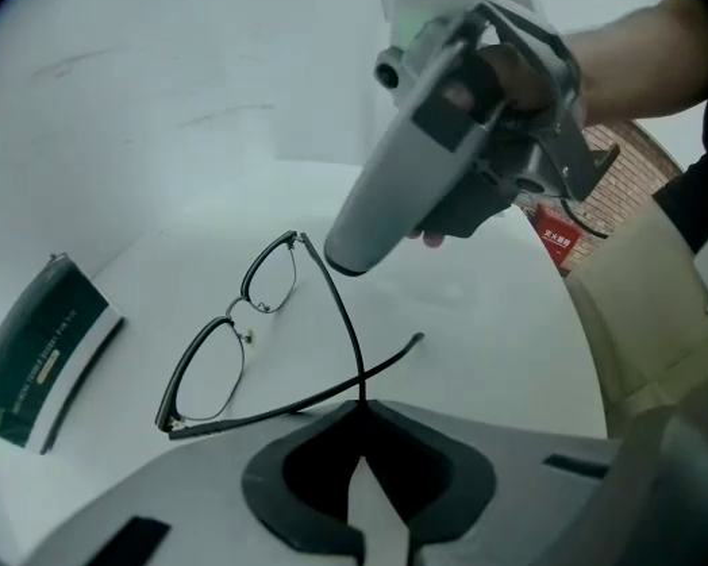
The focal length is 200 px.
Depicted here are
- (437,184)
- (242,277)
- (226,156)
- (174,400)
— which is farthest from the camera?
(226,156)

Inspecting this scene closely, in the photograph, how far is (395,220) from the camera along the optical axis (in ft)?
0.252

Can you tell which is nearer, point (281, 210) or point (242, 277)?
point (242, 277)

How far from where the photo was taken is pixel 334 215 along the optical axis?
10.72 inches

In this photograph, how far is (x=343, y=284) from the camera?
0.599 feet

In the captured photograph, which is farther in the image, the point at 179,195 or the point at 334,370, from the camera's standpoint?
the point at 179,195

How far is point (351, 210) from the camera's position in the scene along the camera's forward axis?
0.259ft

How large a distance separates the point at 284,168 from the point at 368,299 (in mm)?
425

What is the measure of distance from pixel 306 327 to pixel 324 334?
0.62 inches

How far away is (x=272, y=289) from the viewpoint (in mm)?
173

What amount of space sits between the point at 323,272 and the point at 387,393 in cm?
12.1

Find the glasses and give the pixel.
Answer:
(229, 343)

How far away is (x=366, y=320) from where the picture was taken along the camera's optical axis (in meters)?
0.156

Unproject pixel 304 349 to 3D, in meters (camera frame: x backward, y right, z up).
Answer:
(-0.136, -0.035, -0.046)

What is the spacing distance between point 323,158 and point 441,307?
2.316 feet

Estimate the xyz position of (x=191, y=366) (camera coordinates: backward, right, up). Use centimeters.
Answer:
(-11.7, -11.8, -5.8)

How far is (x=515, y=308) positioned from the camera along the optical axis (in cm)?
17.1

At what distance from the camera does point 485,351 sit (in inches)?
5.44
